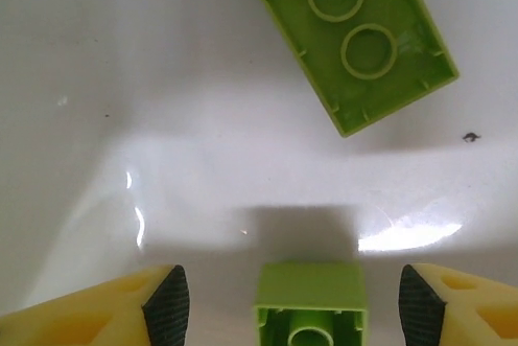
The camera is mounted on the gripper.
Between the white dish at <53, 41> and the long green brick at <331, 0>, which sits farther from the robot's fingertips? The white dish.
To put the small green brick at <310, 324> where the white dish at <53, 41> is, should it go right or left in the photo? Left.
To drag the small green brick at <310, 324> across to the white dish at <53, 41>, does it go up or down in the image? Up.
